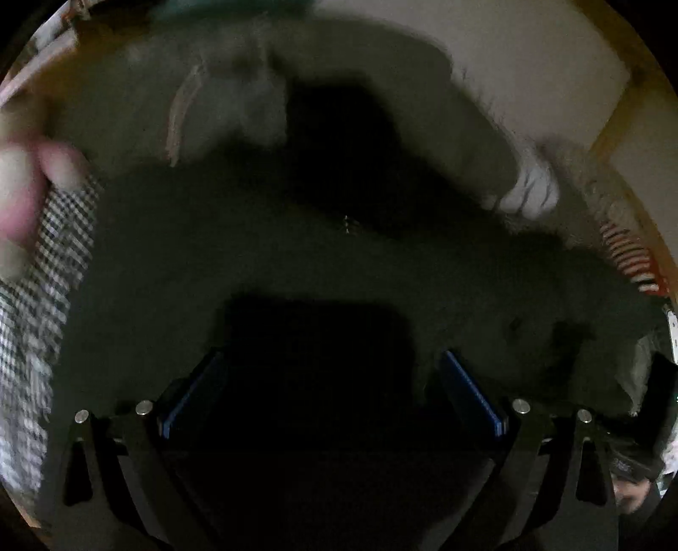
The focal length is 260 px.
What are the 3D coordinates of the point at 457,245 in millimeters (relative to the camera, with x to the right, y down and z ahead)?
(117, -35, 234)

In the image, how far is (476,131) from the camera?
28.8cm

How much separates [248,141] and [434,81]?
29.7cm

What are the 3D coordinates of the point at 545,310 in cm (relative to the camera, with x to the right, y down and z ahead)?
(22.5, 3.1, 21.4)

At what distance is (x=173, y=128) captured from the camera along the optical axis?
219 mm

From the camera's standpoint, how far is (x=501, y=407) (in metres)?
0.066

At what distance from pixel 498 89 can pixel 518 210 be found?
89.4cm

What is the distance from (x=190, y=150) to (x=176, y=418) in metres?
0.274

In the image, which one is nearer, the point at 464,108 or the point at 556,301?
the point at 556,301

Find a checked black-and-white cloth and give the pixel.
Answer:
(47, 288)

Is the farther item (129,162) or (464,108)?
(464,108)

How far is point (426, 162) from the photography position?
0.239 metres

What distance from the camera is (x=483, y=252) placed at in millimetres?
235

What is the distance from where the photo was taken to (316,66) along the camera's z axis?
0.221 meters

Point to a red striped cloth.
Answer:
(627, 254)

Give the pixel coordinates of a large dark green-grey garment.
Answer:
(297, 263)

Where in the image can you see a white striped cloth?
[530, 191]

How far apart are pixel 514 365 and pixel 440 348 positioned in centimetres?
7.9

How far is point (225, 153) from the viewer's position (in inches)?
9.13

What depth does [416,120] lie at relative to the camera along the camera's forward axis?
0.791ft
